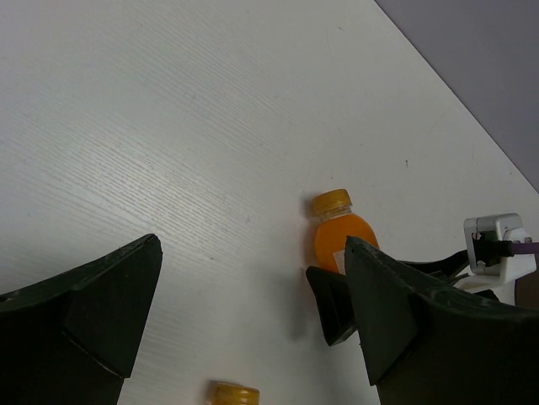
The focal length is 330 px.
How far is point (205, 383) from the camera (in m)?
0.293
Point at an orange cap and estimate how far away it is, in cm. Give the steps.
Position in the image: (335, 198)
Opposite edges: (312, 207), (349, 195)
Size in the image = √((349 − 312)² + (207 − 195)²) = 39 px
True size ≈ 3.9 cm
Depth = focal length × true size ÷ size in the image = 330 × 3.9 ÷ 39 = 33.0 cm
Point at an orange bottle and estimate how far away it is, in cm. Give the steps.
Position in the image: (339, 223)
Opposite edges: (315, 245), (358, 216)
Size in the image = √((358 − 315)² + (245 − 216)²) = 52 px
True size ≈ 5.2 cm
Depth = focal length × true size ÷ size in the image = 330 × 5.2 ÷ 52 = 33.0 cm
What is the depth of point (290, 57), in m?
0.365
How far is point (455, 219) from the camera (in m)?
0.505
